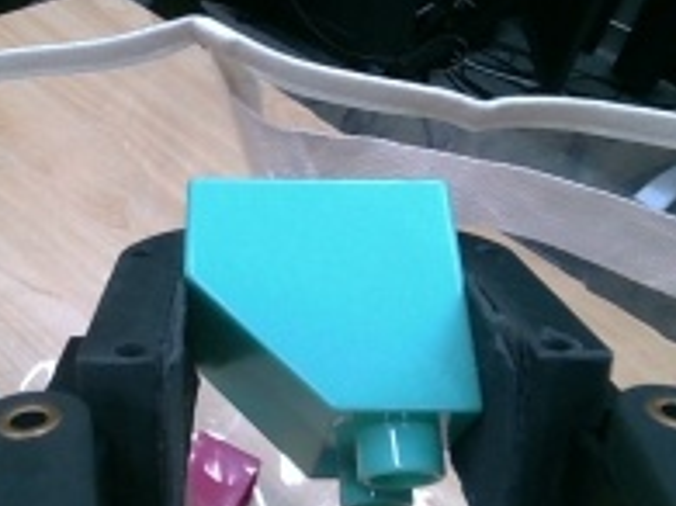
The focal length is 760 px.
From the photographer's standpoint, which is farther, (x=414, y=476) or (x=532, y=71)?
(x=532, y=71)

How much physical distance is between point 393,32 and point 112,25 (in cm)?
107.6

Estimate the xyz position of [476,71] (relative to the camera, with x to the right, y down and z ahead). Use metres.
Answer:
(0.337, -0.451, 1.904)

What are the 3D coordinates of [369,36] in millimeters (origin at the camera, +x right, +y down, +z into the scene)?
(63, -460, 1606)

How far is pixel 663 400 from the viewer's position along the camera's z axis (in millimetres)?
75

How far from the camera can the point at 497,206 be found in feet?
0.897

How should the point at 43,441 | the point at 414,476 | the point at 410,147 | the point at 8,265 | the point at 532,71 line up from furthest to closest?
the point at 532,71, the point at 8,265, the point at 410,147, the point at 414,476, the point at 43,441

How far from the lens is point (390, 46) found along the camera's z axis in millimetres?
1602

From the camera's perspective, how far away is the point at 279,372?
8.8cm

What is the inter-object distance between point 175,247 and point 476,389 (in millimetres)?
43

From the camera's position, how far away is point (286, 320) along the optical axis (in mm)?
89

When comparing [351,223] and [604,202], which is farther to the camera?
[604,202]

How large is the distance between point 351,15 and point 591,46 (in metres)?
0.754

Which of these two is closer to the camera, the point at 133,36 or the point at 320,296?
the point at 320,296

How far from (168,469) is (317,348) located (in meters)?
0.023

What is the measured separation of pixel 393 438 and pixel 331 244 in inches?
0.97

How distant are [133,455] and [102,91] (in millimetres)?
480

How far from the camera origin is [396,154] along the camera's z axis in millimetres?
259

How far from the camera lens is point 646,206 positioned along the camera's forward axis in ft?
0.842

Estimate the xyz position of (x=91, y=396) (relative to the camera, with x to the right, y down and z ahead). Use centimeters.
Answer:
(-2.4, 1.4, 7.0)

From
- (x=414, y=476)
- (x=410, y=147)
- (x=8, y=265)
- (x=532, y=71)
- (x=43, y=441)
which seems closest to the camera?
(x=43, y=441)

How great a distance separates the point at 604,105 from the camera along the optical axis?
0.725 ft

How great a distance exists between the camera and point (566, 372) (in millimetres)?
76
